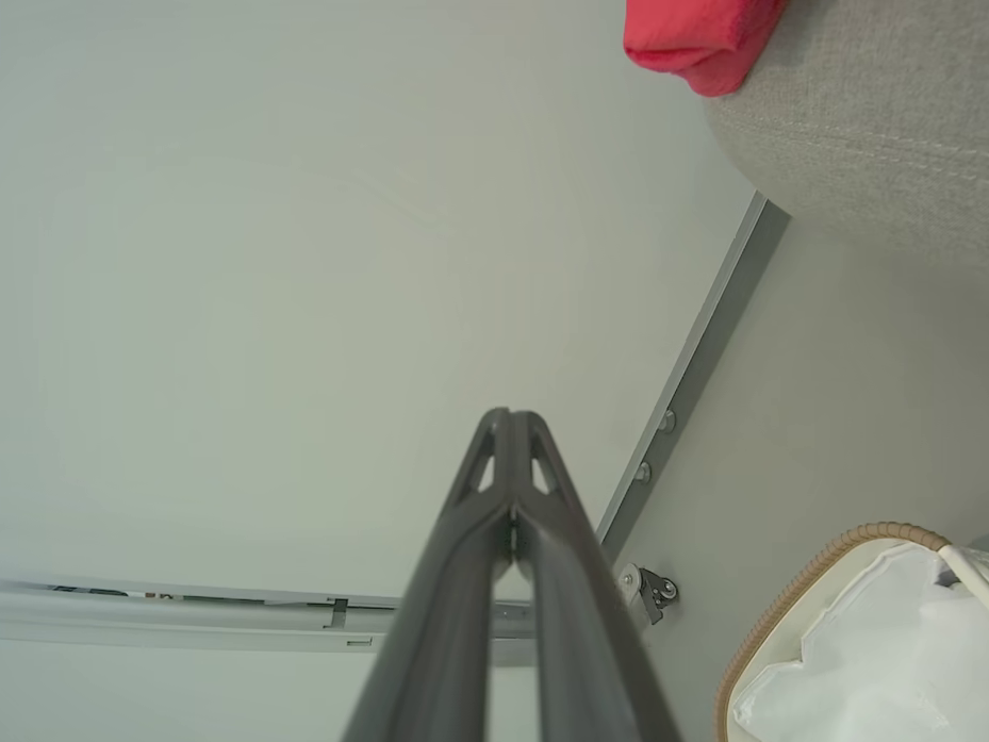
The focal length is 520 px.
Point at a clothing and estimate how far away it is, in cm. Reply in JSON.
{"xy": [697, 42], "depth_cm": 23.3}
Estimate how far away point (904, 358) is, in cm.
50.4
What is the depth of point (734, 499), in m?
0.703
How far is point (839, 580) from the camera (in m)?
0.395
